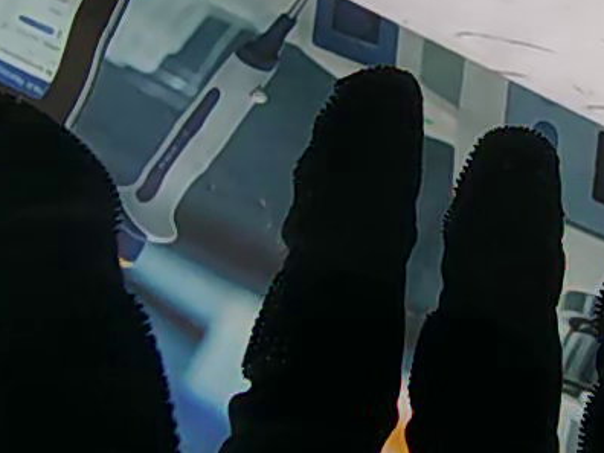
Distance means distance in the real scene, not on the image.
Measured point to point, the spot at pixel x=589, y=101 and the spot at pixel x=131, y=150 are 476 millimeters apart.
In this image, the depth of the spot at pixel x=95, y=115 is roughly 819 millimeters.
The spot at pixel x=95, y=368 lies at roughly 70 millimeters from the camera.
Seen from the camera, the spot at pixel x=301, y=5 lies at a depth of 773 millimeters.
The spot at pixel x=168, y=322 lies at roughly 757 millimeters from the camera.
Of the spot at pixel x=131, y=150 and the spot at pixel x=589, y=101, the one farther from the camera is the spot at pixel x=131, y=150.
